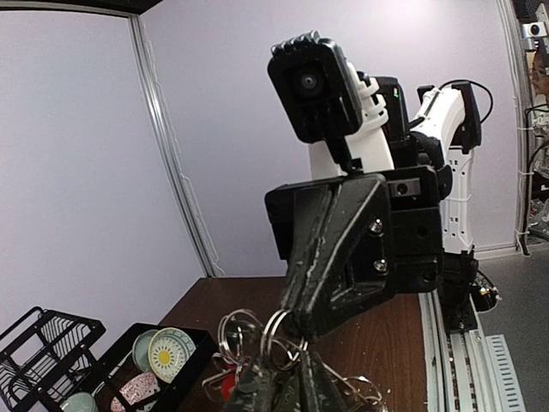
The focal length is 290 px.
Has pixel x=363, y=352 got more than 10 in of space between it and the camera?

Yes.

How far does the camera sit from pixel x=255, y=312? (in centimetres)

71.8 cm.

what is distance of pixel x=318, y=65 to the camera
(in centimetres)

11.9 cm.

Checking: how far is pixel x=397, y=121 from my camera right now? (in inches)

8.1 in.

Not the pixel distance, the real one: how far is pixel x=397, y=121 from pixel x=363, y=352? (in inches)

18.2 in.

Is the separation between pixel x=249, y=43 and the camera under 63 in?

Yes.

